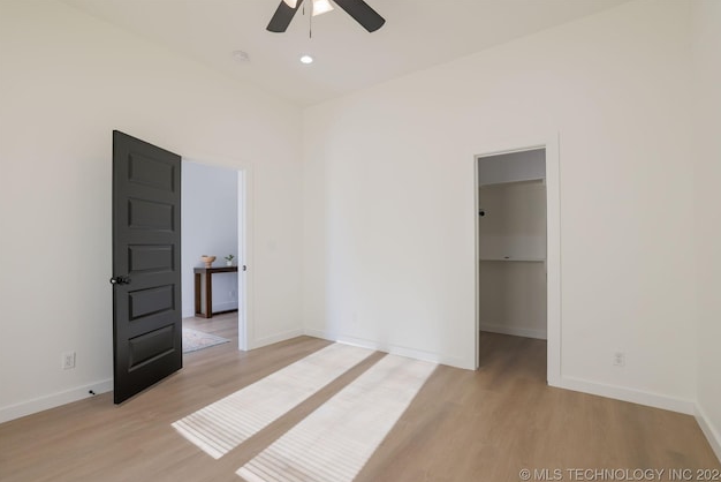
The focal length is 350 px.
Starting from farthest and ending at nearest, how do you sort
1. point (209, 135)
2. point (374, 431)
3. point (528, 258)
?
point (528, 258) > point (209, 135) > point (374, 431)

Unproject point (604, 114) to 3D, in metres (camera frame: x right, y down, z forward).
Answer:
(1.99, -1.03, 2.83)

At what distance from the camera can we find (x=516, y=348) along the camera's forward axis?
410 cm

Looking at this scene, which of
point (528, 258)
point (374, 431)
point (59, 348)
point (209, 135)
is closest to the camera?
point (374, 431)

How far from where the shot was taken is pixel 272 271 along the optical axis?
4439 millimetres

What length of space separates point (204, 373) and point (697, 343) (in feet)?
13.4

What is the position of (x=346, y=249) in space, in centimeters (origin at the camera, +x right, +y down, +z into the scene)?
(-18, 11, 442)

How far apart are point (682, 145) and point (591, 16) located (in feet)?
4.24

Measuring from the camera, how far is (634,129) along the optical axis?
271 cm

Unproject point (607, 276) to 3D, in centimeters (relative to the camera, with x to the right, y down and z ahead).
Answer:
(201, 29, 280)

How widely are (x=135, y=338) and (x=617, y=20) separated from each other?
469 centimetres

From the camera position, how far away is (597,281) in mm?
2842

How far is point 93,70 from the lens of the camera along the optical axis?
2918mm

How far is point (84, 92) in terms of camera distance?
2863 mm

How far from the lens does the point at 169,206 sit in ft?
10.8

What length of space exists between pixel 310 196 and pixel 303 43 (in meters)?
1.97

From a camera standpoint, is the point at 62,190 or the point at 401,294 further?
the point at 401,294

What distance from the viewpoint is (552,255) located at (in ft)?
9.94

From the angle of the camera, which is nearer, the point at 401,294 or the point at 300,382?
the point at 300,382

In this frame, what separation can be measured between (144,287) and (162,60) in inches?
86.4

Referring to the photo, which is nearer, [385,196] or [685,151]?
[685,151]

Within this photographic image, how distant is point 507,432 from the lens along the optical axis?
227 centimetres

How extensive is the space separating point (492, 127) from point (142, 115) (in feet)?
10.8
